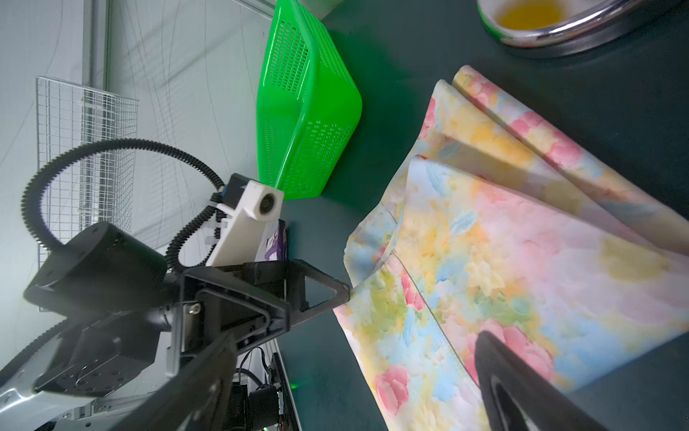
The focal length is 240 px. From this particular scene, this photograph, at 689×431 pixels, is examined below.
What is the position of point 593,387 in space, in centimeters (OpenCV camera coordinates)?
(13.4, 8.8, 13.1)

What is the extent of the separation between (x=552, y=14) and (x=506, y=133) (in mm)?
72

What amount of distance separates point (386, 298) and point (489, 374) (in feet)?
0.50

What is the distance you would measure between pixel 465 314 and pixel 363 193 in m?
0.19

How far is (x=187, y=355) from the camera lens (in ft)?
0.50

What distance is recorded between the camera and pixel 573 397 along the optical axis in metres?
0.14

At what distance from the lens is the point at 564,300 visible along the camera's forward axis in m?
0.13

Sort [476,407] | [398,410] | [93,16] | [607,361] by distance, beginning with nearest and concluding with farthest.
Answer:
1. [607,361]
2. [476,407]
3. [398,410]
4. [93,16]

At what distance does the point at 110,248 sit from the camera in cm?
18.8

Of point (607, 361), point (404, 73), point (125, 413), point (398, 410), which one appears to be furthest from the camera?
point (125, 413)

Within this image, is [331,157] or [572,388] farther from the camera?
[331,157]

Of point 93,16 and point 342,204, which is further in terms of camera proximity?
point 93,16

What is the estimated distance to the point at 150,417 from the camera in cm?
6.1

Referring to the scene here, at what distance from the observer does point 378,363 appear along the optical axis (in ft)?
0.74

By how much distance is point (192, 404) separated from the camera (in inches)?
2.98

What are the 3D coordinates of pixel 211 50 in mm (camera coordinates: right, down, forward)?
(-314, -353, 562)

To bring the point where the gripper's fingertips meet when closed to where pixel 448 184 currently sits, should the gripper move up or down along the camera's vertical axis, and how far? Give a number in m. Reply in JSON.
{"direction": "up", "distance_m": 0.071}

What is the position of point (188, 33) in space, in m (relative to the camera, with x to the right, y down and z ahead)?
(-0.351, -0.372, 0.537)

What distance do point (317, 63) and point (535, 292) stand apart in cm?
28.3

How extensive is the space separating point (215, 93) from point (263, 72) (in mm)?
128

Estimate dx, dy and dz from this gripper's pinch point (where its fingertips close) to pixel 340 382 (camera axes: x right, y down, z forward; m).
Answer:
(-0.008, 0.163, 0.231)

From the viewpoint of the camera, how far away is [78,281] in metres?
0.18

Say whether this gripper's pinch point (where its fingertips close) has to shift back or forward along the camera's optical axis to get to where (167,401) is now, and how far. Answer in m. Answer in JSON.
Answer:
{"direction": "back", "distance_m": 0.029}

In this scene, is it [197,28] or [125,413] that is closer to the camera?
[125,413]

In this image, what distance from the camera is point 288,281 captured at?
10.49 inches

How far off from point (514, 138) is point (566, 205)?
5.4 centimetres

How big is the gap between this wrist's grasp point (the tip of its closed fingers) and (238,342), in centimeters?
10.4
